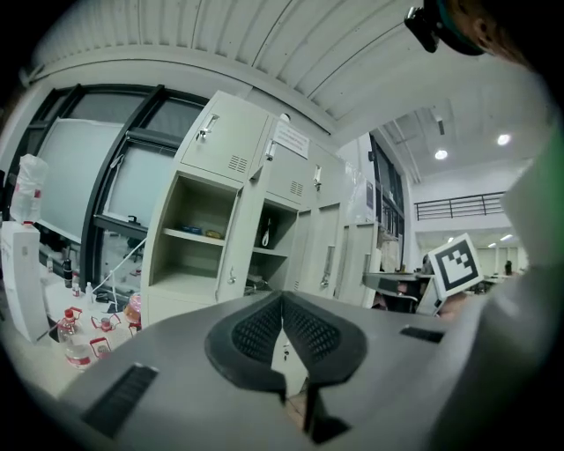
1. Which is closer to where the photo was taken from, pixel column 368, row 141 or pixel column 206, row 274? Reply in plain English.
The nearer one is pixel column 206, row 274.
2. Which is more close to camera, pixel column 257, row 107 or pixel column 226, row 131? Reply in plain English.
Pixel column 226, row 131 is closer to the camera.
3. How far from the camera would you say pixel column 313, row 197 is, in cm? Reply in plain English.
Estimated at 67.8 centimetres.
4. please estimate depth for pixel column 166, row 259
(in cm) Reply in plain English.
Looks like 55.4 centimetres.
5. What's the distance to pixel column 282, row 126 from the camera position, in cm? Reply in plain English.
61.2 centimetres or so.
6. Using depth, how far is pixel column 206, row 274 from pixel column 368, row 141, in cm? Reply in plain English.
It's about 335.4 centimetres.
